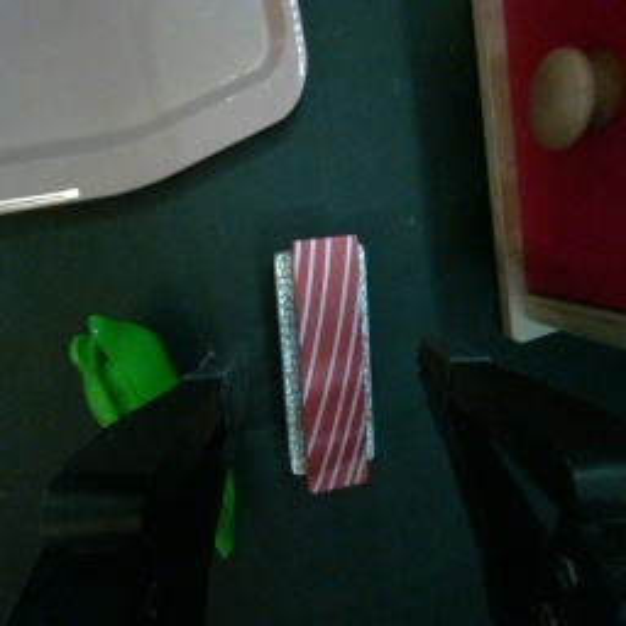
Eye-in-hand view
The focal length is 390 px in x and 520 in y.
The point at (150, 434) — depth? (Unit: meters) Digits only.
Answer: 0.086
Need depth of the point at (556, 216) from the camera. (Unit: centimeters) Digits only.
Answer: 14.8
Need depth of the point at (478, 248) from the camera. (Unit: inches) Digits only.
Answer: 7.1
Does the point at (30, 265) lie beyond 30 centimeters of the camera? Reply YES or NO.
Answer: NO
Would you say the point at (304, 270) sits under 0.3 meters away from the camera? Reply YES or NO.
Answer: YES
